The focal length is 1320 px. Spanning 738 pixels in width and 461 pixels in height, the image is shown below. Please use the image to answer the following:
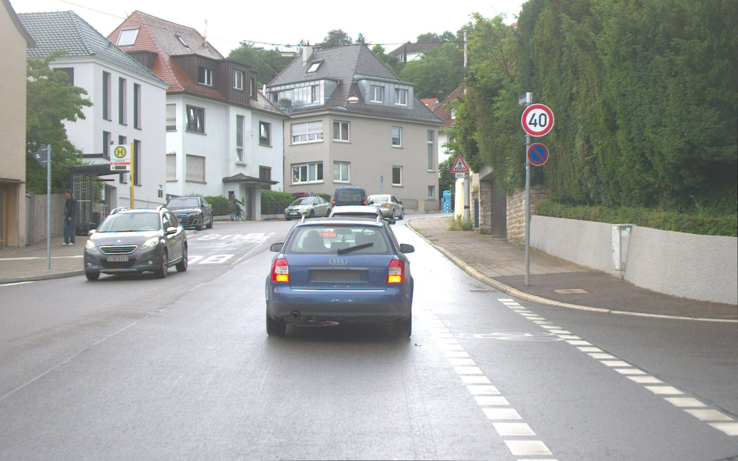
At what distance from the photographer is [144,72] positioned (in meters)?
66.7

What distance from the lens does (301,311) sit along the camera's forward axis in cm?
1444

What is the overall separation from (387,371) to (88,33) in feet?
182

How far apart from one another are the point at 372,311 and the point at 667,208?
43.1 ft

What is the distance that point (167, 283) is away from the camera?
26.6 metres

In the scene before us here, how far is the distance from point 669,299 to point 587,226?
9004mm

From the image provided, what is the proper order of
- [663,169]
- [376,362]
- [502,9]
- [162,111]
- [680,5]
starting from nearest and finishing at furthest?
[376,362] → [680,5] → [663,169] → [502,9] → [162,111]

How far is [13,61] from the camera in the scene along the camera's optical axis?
1693 inches

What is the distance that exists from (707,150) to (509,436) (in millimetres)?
14624

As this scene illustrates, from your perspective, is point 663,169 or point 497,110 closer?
point 663,169

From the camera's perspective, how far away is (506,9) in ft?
134

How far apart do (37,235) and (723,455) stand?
38.0m

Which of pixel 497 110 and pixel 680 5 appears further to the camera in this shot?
pixel 497 110

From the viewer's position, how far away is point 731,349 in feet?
49.5

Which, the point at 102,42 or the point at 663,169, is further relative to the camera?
the point at 102,42

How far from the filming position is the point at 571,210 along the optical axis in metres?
34.8

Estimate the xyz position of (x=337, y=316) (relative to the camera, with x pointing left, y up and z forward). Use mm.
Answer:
(322, -984, 14431)

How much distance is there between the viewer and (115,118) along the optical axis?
6299 centimetres

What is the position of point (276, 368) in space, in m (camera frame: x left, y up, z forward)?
(0.87, -1.37, 12.70)

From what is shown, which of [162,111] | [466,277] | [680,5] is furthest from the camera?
[162,111]

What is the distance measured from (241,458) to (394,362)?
552 centimetres

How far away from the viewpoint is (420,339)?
15.2 metres

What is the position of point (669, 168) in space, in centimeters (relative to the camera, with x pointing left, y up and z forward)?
(-558, 105, 2432)
